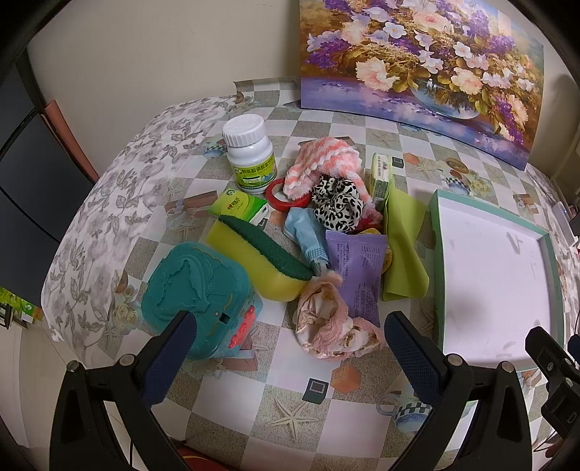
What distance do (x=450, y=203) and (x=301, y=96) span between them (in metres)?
0.361

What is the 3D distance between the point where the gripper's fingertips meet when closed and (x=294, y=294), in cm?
5.8

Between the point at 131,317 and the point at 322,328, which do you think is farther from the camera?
the point at 131,317

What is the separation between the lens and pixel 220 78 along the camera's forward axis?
18.53 inches

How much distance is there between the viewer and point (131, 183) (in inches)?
14.48

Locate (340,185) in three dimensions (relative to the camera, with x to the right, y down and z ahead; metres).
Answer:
(0.058, -0.071, 0.239)

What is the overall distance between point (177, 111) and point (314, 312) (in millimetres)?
671

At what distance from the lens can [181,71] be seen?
453 millimetres

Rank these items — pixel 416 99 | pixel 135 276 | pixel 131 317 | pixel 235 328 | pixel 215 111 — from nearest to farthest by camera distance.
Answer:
pixel 235 328, pixel 131 317, pixel 135 276, pixel 416 99, pixel 215 111

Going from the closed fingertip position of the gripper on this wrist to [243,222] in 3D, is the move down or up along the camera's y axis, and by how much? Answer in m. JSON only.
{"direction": "up", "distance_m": 0.060}

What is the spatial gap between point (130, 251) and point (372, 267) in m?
0.338

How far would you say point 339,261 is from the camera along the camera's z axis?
0.200 metres

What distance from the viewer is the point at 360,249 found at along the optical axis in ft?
0.664

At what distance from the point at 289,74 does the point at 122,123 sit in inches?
29.15

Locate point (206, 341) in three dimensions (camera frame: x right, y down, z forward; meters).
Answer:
(-0.057, 0.064, 0.136)

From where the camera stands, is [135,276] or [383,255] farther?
[135,276]

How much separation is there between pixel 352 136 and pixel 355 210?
0.219 m

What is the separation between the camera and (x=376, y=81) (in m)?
0.325

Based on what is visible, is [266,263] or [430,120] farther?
[430,120]

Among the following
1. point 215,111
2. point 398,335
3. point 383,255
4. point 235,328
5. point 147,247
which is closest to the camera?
point 398,335

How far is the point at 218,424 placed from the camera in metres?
0.170

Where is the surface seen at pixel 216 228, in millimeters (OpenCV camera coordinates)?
(-66, -19, 195)

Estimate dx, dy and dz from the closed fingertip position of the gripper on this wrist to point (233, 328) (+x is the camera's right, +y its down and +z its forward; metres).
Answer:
(-0.041, 0.026, 0.027)

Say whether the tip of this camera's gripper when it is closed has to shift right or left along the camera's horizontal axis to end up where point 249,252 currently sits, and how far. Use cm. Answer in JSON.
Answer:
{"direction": "left", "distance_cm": 3.3}

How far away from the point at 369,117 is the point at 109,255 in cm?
56.0

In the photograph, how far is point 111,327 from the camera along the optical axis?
227 millimetres

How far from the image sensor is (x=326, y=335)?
16.7cm
